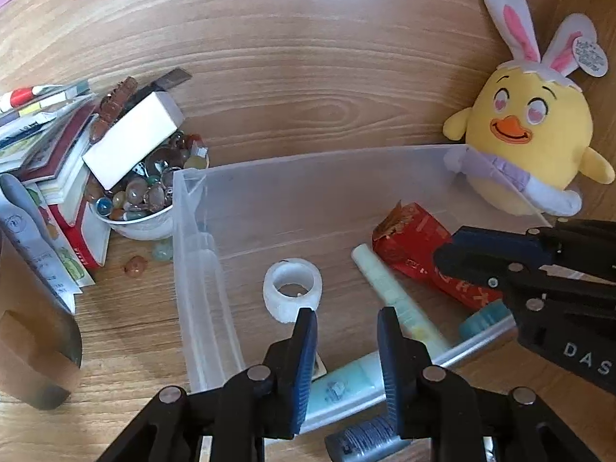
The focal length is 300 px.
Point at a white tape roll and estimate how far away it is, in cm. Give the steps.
Location: (302, 272)
Edges: (262, 293), (322, 287)
Size in pixels = sqrt((322 - 262)**2 + (293 - 287)**2) = 60 px
Real size ~ 3.7 cm
Distance from the camera = focal length * real size / size in pixels = 300 * 3.7 / 60 = 18.5 cm
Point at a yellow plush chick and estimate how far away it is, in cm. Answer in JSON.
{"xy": [528, 122], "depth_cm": 23.9}
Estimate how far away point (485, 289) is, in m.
0.222
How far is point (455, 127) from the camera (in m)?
0.335
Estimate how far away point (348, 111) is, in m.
0.293
